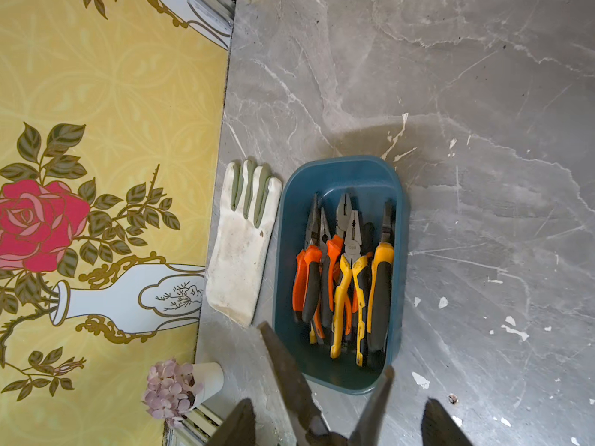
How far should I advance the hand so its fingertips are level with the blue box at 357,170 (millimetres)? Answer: Along where the gripper points, the separation between its tips and the blue box at 357,170 is 290 mm.
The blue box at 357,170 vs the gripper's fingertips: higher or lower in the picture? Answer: In the picture, the blue box at 357,170 appears higher than the gripper's fingertips.
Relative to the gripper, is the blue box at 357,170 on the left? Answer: No.
